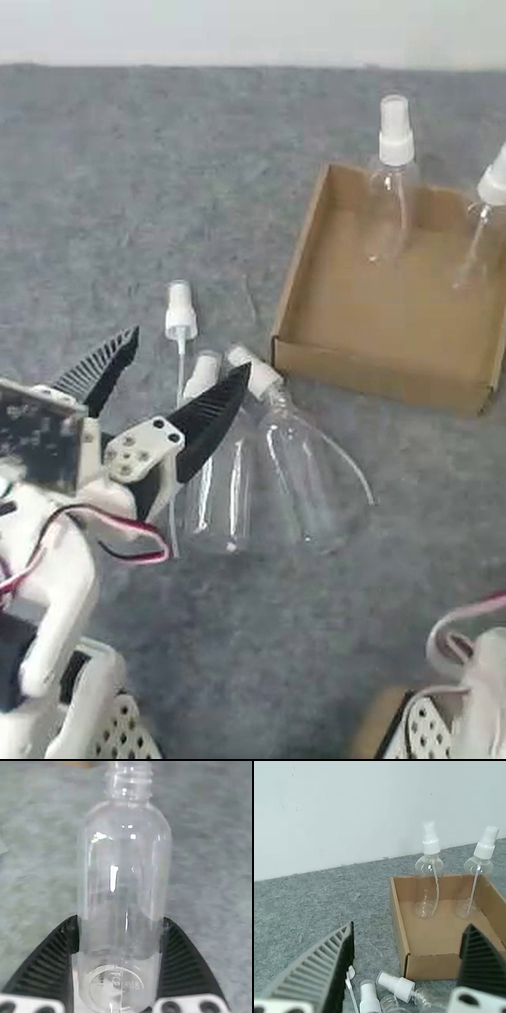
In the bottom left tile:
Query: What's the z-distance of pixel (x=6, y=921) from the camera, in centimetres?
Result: 23.1 cm
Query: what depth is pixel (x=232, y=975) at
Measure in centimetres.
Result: 24.3 cm
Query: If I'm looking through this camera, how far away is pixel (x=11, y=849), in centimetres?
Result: 22.0 cm
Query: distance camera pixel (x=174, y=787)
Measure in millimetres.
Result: 210 mm
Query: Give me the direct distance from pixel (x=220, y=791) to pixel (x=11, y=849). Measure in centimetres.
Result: 19.4 cm
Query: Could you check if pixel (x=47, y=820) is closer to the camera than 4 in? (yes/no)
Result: no
